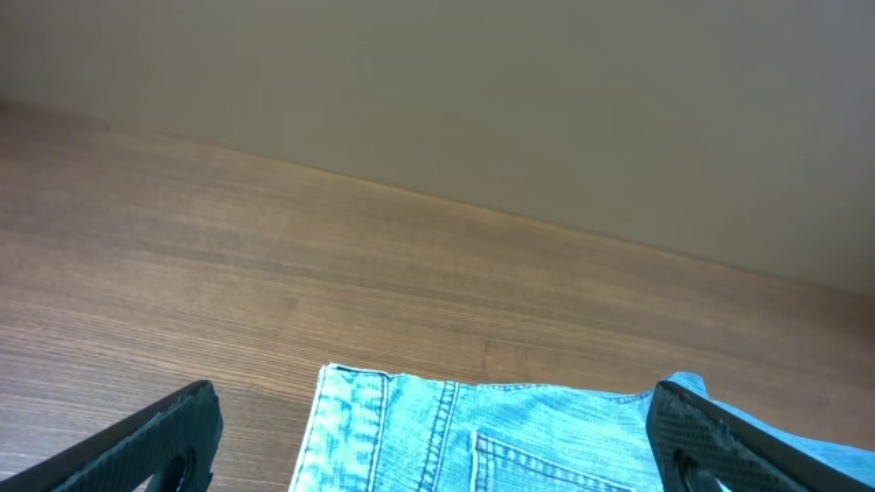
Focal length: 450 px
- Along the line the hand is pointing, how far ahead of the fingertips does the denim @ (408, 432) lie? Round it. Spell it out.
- Five inches.
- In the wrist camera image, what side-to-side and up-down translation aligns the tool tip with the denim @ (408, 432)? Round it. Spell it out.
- One inch to the left, six inches down.
